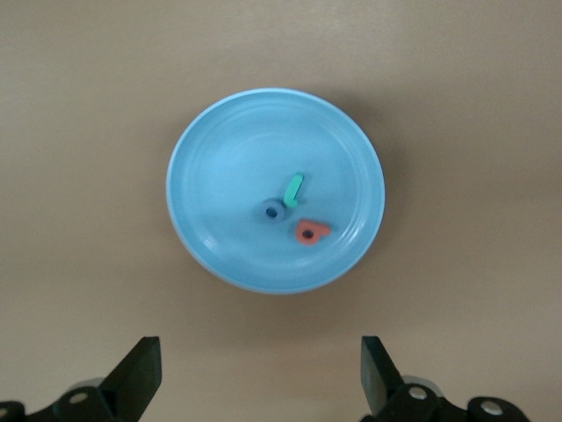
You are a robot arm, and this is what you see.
TCP to the blue plate @ <237, 158> along tool axis (metres): 0.159
TCP correction for the blue plate @ <237, 158> (metres): left: 0.032 and up: 0.100
